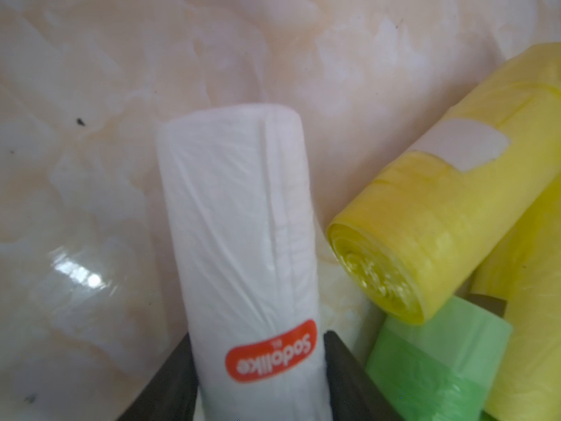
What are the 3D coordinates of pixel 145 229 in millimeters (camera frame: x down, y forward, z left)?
(7, 84, 51)

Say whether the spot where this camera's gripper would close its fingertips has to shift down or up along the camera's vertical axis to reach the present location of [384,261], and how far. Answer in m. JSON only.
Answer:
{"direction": "up", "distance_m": 0.034}

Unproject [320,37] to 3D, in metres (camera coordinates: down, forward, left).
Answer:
(-0.073, 0.108, -0.017)

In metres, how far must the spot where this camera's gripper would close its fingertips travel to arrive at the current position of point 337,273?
0.048

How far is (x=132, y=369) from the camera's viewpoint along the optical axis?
3.37 inches

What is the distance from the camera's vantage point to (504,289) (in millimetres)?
135

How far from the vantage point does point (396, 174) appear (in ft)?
0.316

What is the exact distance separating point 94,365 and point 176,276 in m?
0.041

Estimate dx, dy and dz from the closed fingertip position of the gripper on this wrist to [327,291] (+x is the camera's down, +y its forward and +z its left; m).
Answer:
(-0.013, 0.023, -0.031)

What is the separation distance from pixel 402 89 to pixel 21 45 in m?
0.156

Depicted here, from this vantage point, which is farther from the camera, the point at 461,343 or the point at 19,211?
the point at 461,343

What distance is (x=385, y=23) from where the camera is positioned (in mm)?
121

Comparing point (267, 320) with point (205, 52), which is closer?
point (267, 320)

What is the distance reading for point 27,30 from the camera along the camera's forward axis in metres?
0.067

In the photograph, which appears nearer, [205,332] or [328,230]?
[205,332]

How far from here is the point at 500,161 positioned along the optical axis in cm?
9.1

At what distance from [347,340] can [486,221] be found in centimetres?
7.9

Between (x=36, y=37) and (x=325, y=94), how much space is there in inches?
4.20

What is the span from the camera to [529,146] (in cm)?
9.5

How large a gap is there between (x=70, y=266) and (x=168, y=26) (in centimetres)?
8.8

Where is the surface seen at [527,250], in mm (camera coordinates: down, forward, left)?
(20, 135, -129)

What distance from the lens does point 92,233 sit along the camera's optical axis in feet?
0.255

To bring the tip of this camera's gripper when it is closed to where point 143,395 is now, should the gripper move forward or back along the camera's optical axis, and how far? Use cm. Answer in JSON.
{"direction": "back", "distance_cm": 3.5}

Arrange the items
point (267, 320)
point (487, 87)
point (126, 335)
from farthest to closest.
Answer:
point (487, 87) → point (126, 335) → point (267, 320)

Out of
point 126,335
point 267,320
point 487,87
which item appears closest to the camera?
point 267,320

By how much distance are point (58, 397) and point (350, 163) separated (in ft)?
0.479

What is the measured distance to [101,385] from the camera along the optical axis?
3.22 inches
